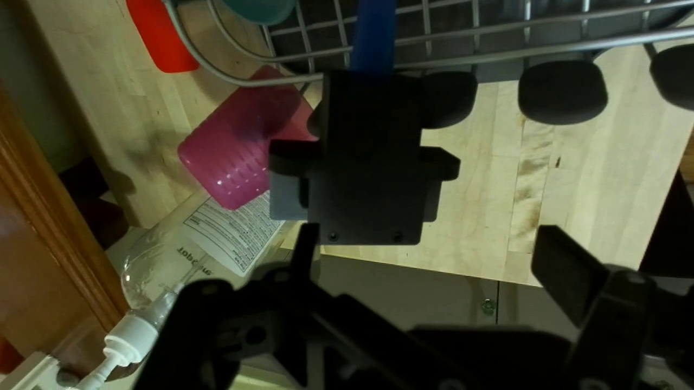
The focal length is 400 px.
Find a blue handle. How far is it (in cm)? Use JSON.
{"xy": [374, 41], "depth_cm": 18.9}
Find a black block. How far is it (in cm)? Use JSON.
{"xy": [371, 162], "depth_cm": 19.1}
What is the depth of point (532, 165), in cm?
34.9
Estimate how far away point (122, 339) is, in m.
0.277
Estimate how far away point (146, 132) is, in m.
0.486
